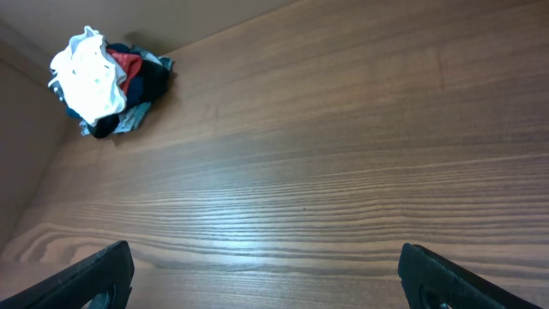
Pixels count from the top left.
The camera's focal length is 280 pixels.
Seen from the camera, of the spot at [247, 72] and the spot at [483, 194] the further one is the spot at [247, 72].
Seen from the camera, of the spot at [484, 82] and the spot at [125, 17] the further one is the spot at [125, 17].
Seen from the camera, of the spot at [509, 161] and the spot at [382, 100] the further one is the spot at [382, 100].
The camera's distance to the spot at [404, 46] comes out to 49 cm.
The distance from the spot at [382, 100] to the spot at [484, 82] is 14 cm.
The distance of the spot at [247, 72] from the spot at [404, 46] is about 34 cm.
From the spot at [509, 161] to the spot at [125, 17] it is 92 cm.
